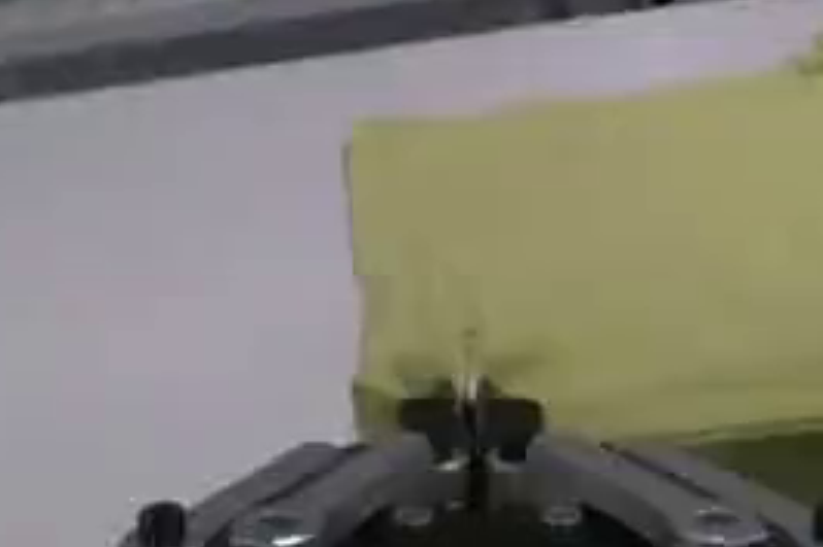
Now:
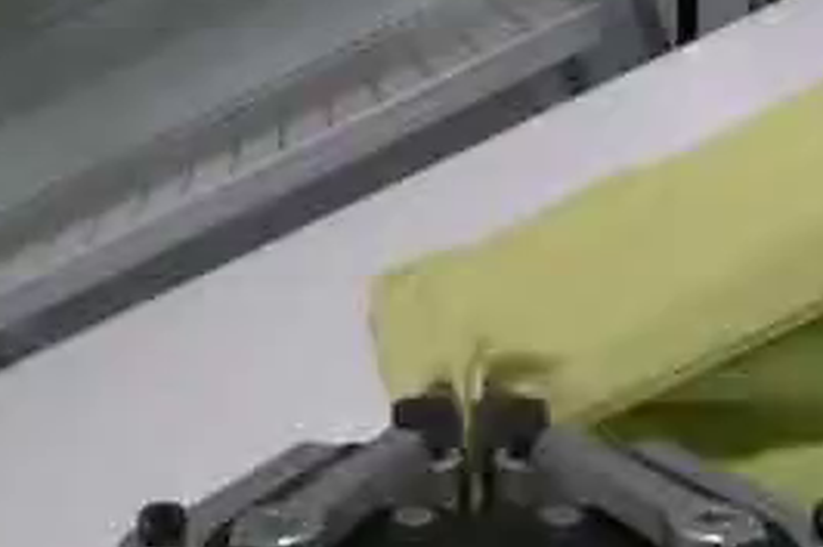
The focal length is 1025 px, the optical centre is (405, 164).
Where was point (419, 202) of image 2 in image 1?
[400, 66]
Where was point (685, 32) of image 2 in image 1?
out of view
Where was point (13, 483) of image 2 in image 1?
[33, 185]
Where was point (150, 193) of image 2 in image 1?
out of view
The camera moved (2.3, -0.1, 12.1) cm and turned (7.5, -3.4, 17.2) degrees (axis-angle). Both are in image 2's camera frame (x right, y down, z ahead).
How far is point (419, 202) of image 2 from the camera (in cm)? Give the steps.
In image 1: (400, 66)
Lens distortion: small
With the camera's turn undone = (400, 66) rotated by (-7.5, 3.4, -17.2) degrees = (451, 195)
Disparity in x = 451 - 419 = 32 px
Pixels from centre = 451 - 405 = 46 px
Depth = (focal length × move right - pixels from centre × move ahead) / disparity = (1025 × 2.3 - 46 × 12.1) / 32 = (2357.5 - 556.6) / 32 = 1800.9 / 32 = 56.3 cm
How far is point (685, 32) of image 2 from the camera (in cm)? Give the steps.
In image 1: out of view, so can't triangulate
Depth by eye ≈ 141.2 cm
